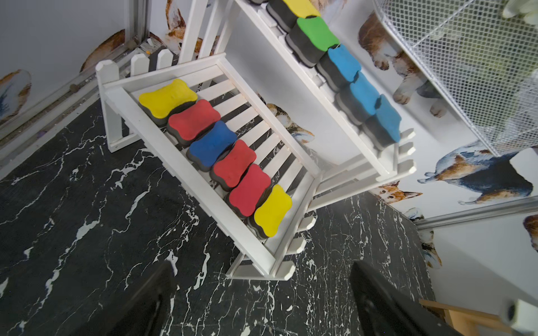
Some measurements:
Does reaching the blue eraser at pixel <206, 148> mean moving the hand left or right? Left, that's it.
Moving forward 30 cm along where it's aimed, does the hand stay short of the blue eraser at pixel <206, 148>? no
